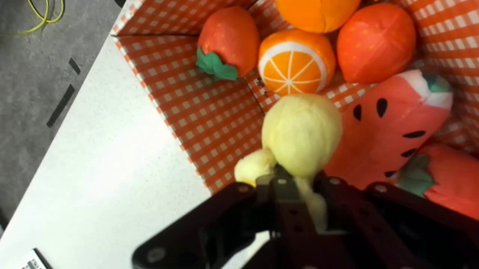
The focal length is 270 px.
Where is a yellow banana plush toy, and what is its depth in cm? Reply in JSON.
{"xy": [301, 132], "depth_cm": 14.1}
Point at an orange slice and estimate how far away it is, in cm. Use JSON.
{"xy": [295, 63], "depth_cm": 18.6}
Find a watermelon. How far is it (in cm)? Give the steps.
Pixel: (393, 123)
Edges: (355, 100), (416, 151)
Size in pixels = sqrt((416 - 355)^2 + (151 - 100)^2) = 80 px
Actual size: about 5.0 cm
Distance from the camera = focal length * actual size / size in pixels = 270 * 5.0 / 80 = 16.9 cm
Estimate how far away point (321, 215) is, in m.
0.114
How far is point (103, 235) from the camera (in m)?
0.474
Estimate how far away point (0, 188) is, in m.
2.574
